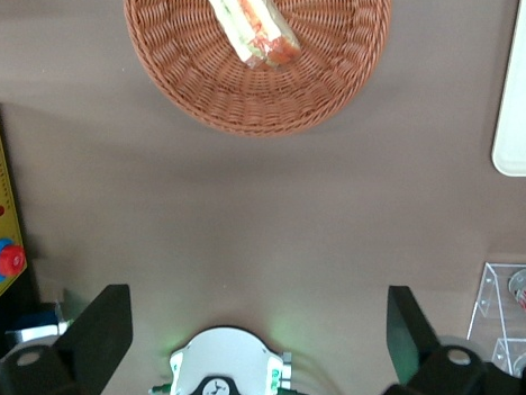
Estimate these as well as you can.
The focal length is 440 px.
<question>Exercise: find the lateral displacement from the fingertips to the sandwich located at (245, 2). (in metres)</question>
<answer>Left: 0.036m.</answer>
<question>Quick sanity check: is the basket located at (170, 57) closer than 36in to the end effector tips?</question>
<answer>Yes.</answer>
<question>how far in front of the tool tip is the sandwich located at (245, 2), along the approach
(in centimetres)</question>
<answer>29.9cm.</answer>
